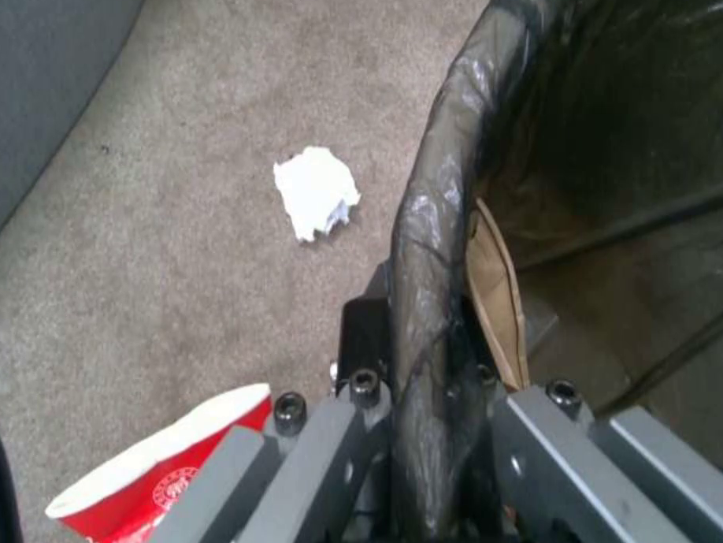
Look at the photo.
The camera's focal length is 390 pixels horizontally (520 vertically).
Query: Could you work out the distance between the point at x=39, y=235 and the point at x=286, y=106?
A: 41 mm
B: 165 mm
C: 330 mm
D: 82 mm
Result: C
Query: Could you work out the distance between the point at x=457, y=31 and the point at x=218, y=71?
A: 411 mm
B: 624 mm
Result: A
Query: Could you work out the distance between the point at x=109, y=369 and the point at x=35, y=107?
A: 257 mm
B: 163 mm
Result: A
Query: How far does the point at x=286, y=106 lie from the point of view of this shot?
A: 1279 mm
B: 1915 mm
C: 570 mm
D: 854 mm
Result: C
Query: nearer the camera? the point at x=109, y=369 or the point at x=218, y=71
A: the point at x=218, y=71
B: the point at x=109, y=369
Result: B
